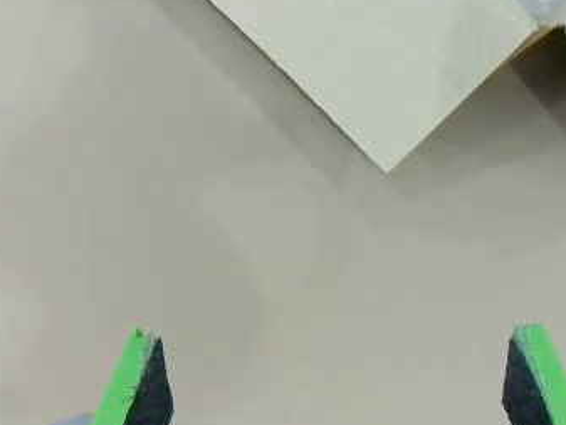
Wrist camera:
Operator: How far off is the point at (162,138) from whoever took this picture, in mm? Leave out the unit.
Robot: 407
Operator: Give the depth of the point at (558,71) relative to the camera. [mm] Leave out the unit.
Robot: 402
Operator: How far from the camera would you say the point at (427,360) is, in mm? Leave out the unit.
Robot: 400
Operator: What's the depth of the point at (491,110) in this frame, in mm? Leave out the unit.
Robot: 403
